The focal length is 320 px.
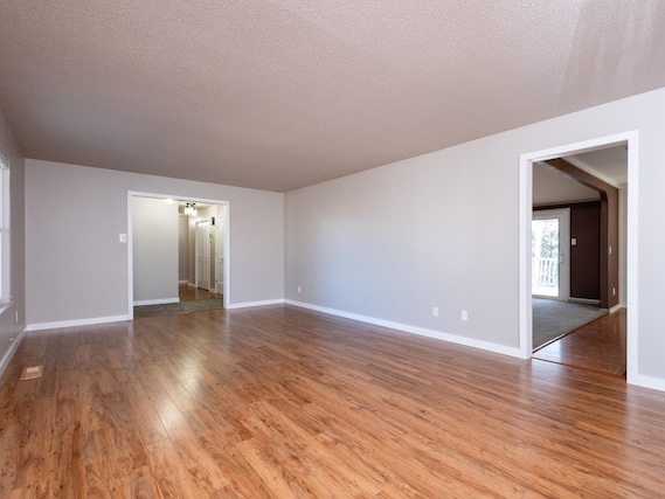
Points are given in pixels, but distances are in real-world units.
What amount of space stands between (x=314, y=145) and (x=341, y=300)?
287cm

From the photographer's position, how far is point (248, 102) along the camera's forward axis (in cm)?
286

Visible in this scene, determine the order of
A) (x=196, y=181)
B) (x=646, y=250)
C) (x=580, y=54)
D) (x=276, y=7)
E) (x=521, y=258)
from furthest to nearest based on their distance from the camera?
1. (x=196, y=181)
2. (x=521, y=258)
3. (x=646, y=250)
4. (x=580, y=54)
5. (x=276, y=7)

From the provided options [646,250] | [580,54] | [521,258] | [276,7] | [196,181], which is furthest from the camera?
[196,181]

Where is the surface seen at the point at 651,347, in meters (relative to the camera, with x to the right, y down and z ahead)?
(2.68, 0.83, 2.68)

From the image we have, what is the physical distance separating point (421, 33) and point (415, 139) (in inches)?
75.3

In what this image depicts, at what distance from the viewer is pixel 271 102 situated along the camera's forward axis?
9.40ft

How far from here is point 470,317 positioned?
388cm

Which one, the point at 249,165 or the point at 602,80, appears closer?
the point at 602,80

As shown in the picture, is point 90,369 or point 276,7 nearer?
point 276,7

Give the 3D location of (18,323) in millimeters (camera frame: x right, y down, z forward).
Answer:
(-3963, 930, 4093)

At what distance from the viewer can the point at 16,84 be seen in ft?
8.42

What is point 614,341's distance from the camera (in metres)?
4.04

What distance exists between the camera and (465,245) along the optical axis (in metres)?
3.94

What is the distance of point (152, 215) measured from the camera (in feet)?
24.3

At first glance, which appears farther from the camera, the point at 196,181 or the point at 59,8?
the point at 196,181

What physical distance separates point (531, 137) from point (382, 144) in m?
1.60

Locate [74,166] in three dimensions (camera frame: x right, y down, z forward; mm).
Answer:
(-3999, -1284, 5019)

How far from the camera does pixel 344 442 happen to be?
6.43 ft

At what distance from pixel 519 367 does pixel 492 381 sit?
54 cm

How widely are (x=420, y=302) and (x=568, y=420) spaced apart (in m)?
2.35

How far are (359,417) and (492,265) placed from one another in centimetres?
241

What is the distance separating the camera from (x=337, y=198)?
19.4ft
